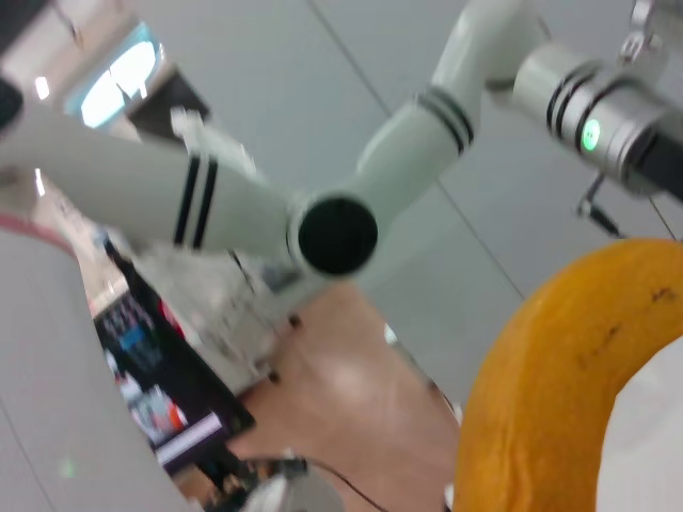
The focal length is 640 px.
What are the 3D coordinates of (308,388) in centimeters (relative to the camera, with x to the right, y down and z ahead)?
(-14.5, 47.5, 233.8)

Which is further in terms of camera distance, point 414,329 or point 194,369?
point 414,329

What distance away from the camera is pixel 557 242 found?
132.9 cm

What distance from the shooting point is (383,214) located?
0.461 meters

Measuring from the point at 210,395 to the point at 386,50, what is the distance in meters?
0.693

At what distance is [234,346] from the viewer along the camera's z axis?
2311mm

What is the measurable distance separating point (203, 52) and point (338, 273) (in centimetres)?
94.1

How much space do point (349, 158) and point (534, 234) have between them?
41.0 cm

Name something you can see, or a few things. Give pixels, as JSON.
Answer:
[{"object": "banana", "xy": [566, 385]}]

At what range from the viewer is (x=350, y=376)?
2233mm

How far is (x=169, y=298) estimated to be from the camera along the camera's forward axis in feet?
7.167

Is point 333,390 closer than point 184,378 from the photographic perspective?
No

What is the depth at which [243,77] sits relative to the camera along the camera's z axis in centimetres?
126.1

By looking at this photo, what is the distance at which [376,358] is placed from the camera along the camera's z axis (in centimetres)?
222.0

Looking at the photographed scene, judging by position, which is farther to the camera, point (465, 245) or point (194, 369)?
point (465, 245)

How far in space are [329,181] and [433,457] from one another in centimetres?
80.1

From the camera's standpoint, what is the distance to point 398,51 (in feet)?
3.926

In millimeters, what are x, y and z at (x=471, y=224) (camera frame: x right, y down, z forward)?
(256, -69, 1353)
